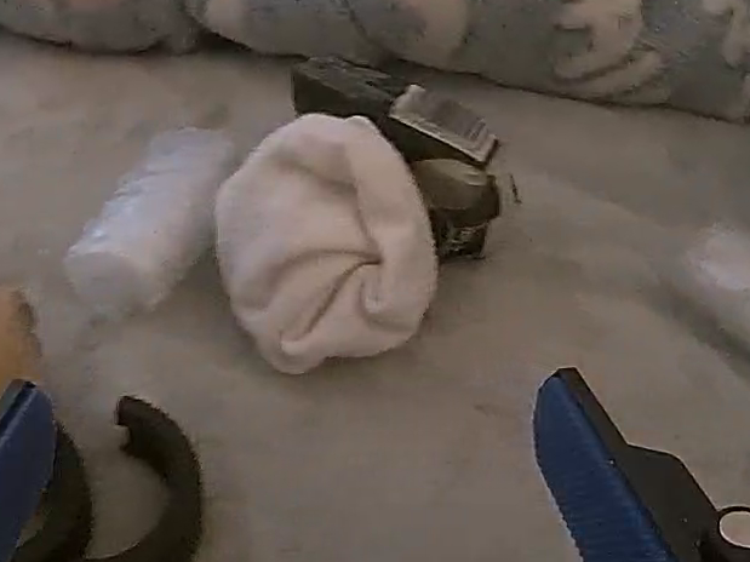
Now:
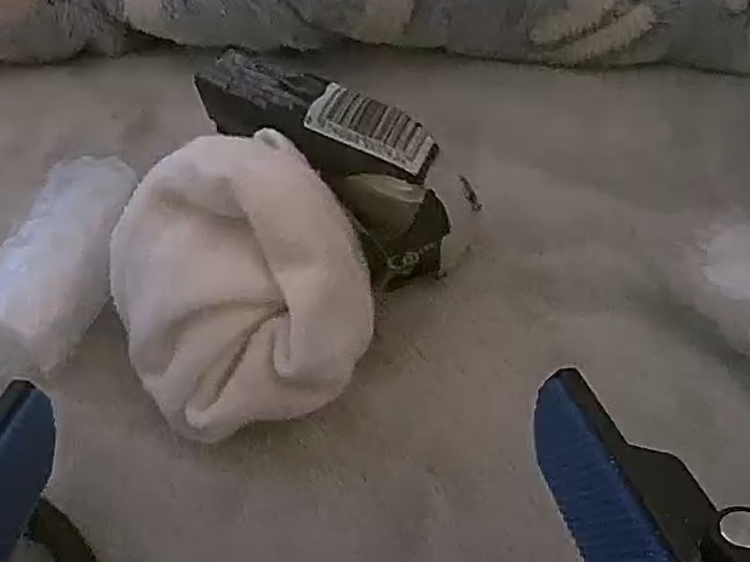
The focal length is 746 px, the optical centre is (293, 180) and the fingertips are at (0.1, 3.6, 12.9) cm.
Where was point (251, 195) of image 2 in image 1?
[358, 162]
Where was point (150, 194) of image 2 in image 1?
[267, 155]
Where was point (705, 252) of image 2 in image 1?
[703, 250]
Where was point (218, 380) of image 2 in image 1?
[311, 317]
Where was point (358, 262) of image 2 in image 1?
[427, 231]
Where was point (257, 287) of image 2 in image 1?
[355, 239]
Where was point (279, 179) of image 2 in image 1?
[380, 152]
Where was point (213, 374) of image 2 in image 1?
[307, 312]
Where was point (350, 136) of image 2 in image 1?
[429, 127]
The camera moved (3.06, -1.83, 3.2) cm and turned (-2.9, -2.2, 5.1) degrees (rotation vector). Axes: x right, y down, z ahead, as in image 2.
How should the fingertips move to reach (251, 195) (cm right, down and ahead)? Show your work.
Same point in image 1: (358, 162)
Lens distortion: small
Corrected for the turn = (358, 162) rotated by (2.9, 2.2, -5.1) degrees = (384, 117)
Shift in x = 384 - 251 = 133 px
Pixels from centre = 384 - 293 = 91 px
Depth = (focal length * move right - pixels from centre * move ahead) / shift = (746 * 3.06 - 91 * 3.2) / 133 = (2282.76 - 291.2) / 133 = 1991.56 / 133 = 15.0 cm
Right of the camera = (x - centre x) * depth / focal length = (251 - 293) * 15.0 / 746 = -0.8 cm
Down from the camera = (y - centre y) * depth / focal length = (195 - 180) * 15.0 / 746 = 0.3 cm
From the fingertips = (right, down, depth) - fingertips = (-0.8, 0.3, 15.0) - (0.1, 3.6, 12.9) = (-0.9, -3.3, 2.1) cm
Between the fingers? no
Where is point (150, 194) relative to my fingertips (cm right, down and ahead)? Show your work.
Same point in image 1: (267, 155)
Lens distortion: small
Corrected for the turn = (267, 155) rotated by (2.9, 2.2, -5.1) degrees = (292, 118)
Shift in x = 292 - 150 = 142 px
Pixels from centre = 292 - 293 = -1 px
Depth = (focal length * move right - pixels from centre * move ahead) / shift = (746 * 3.06 - (-1) * 3.2) / 142 = (2282.76 - (-3.2)) / 142 = 2285.96 / 142 = 16.1 cm
Right of the camera = (x - centre x) * depth / focal length = (150 - 293) * 16.1 / 746 = -3.1 cm
Down from the camera = (y - centre y) * depth / focal length = (194 - 180) * 16.1 / 746 = 0.3 cm
From the fingertips = (right, down, depth) - fingertips = (-3.1, 0.3, 16.1) - (0.1, 3.6, 12.9) = (-3.2, -3.3, 3.2) cm
Between the fingers? no
